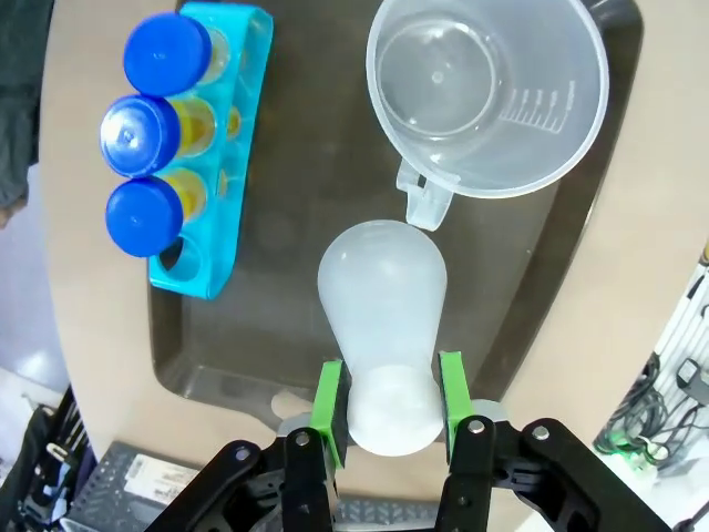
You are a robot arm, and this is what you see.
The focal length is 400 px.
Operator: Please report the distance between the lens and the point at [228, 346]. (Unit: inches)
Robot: Its depth is about 12in.
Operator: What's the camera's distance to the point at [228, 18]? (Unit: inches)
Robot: It's 6in away.
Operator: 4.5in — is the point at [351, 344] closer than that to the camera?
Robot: no
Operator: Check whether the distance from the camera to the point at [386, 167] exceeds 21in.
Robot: no
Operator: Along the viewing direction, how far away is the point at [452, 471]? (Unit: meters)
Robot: Looks like 0.09m.
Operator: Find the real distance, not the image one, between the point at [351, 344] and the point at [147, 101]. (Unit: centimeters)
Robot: It's about 13cm.
